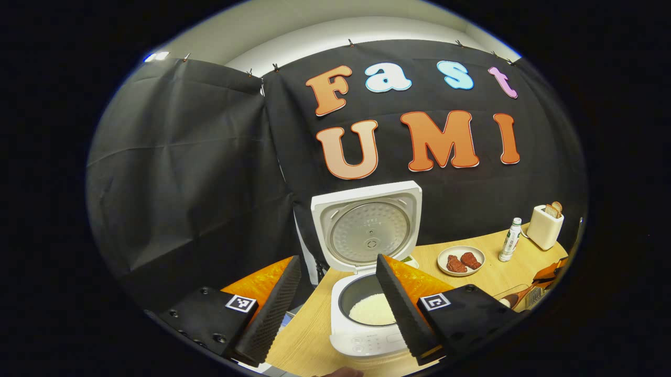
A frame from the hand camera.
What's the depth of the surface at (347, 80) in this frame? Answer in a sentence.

The camera is separated from the surface at (347, 80) by 28.3in.

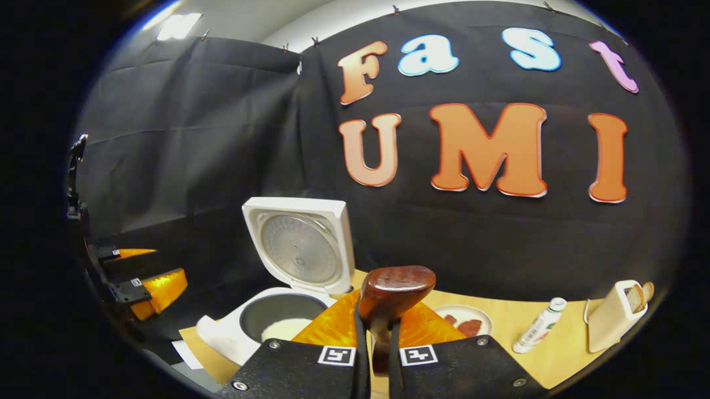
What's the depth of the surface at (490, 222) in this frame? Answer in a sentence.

The camera is separated from the surface at (490, 222) by 22.0in.

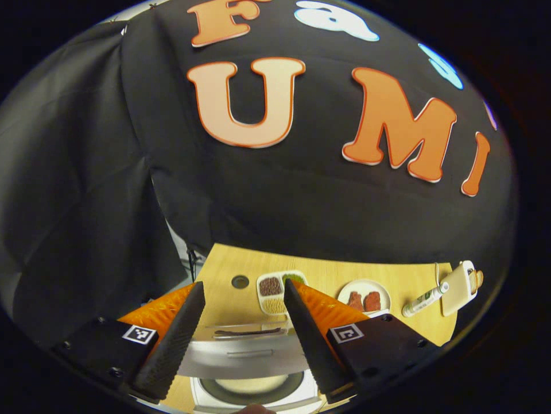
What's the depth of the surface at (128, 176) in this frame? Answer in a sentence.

The camera is separated from the surface at (128, 176) by 20.4in.

